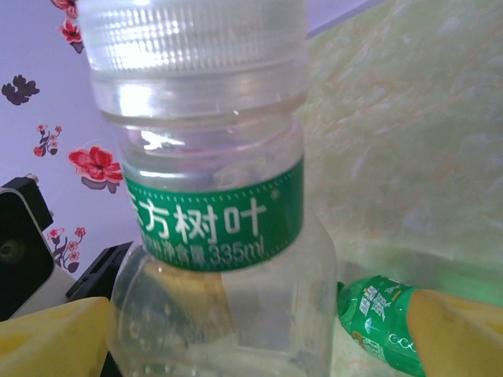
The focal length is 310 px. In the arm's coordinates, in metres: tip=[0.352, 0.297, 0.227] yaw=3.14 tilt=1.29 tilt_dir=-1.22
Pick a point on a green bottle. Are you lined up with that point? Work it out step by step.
Green bottle: pixel (372, 304)
Spot straight below the gripper: right of the picture
Error right in the picture ≈ -0.051 m
Error up in the picture ≈ 0.045 m
Picture right, in the arm's axes = (cos(yaw), sin(yaw)) = (cos(3.14), sin(3.14)) = (-1.000, 0.002)
Picture up, in the arm's axes = (-sin(yaw), cos(yaw)) = (-0.002, -1.000)
Move = error right × picture right + error up × picture up = -0.051 × (-1.000, 0.002) + 0.045 × (-0.002, -1.000) = (0.051, -0.045) m
Target = tip + move = (0.352, 0.297) + (0.051, -0.045) = (0.403, 0.252) m
Length of the move = √(0.051² + (-0.045)²) = 0.068 m
Lined up (within 0.02 m)? 0.068 ≥ 0.02, so no
